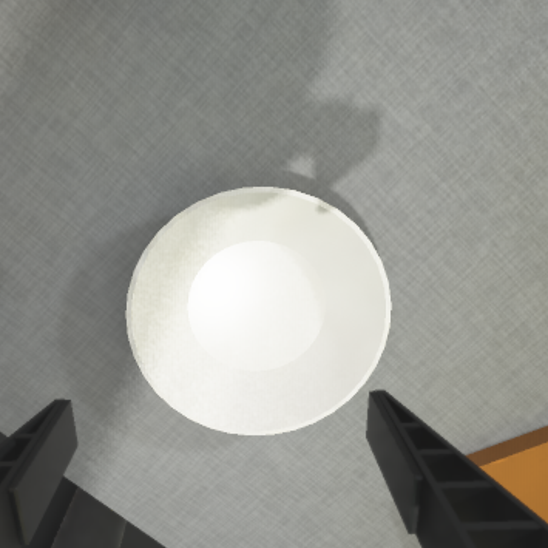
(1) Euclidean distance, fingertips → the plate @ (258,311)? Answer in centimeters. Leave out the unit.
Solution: 15.0
